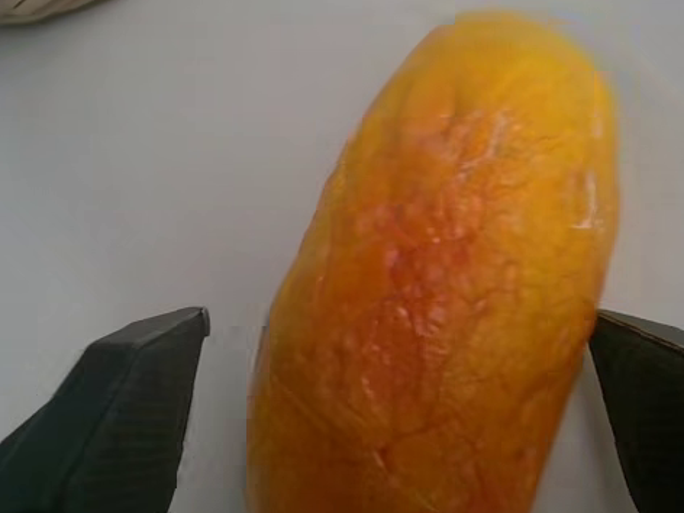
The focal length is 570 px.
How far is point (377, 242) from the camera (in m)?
0.08
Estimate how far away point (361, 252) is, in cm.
7.7
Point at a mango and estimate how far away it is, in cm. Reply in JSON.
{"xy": [435, 323], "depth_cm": 6.9}
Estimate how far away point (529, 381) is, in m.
0.07
